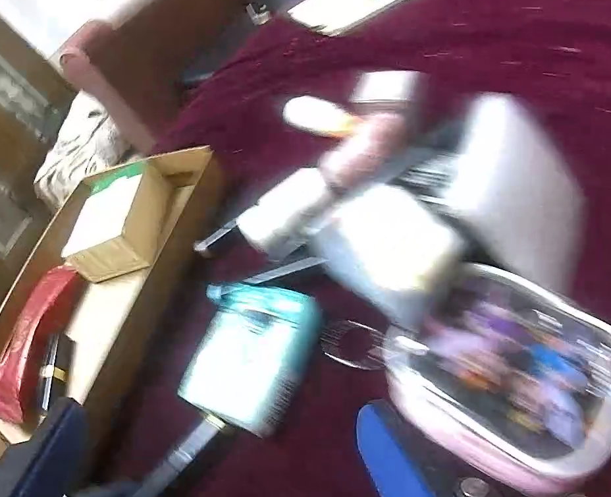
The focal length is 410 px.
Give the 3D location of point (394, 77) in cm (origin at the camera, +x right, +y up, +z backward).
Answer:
(6.5, 11.6, -25.6)

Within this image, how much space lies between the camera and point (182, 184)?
1.190 feet

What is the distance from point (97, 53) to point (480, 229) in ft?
4.357

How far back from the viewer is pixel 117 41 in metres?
1.123

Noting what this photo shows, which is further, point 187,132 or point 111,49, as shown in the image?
point 111,49

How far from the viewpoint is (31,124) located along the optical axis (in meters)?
2.501

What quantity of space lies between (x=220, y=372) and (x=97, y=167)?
6.142 ft

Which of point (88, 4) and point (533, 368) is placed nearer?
point (533, 368)

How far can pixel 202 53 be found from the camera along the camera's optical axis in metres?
1.404

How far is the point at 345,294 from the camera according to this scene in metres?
0.228

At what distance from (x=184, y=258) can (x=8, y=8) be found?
335.7 centimetres

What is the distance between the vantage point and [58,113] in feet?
8.783

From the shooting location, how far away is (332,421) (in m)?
0.184

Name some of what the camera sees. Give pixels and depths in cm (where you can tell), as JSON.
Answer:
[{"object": "tray", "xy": [108, 321]}, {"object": "held tube", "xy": [187, 451], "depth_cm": 19.4}, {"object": "pink pouch", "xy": [517, 372], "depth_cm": 13.6}, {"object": "tissue pack", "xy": [250, 359], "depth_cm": 21.2}]

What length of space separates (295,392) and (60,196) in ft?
8.165

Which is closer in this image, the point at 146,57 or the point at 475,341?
the point at 475,341

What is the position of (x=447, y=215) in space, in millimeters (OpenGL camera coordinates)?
(61, 15, -164)

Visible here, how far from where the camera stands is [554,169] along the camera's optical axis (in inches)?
7.23
